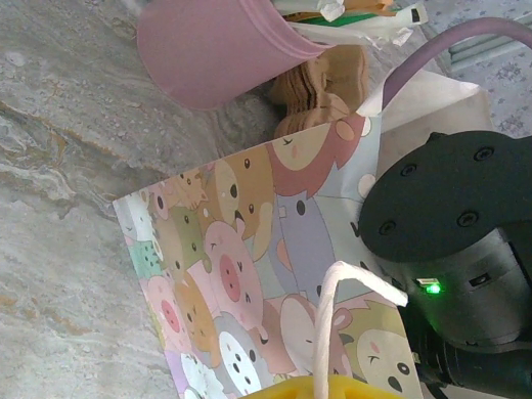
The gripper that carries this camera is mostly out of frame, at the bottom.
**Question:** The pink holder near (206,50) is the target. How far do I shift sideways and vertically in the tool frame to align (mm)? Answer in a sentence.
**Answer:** To line the gripper up with the pink holder near (206,50) in its own frame, it should move 89 millimeters to the left and 75 millimeters up.

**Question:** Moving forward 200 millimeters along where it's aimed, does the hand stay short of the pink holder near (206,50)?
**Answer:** yes

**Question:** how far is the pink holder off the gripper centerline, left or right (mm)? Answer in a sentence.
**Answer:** The arm's lateral step to align the jaws with the pink holder is 89 millimeters to the left.

